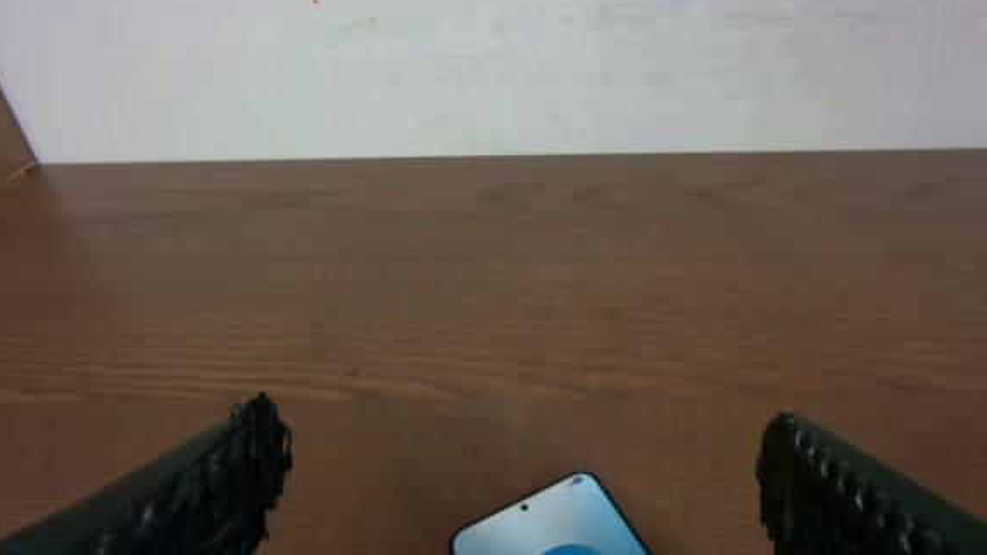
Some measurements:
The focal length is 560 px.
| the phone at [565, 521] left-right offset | 2.0 centimeters to the right. |
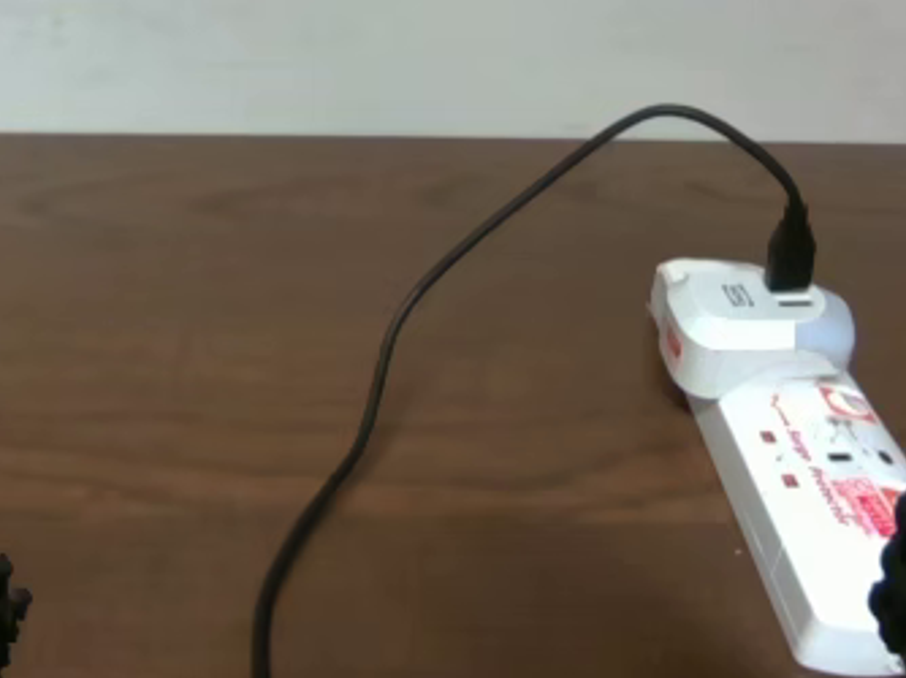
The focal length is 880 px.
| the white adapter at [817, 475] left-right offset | 14.0 centimeters to the right. |
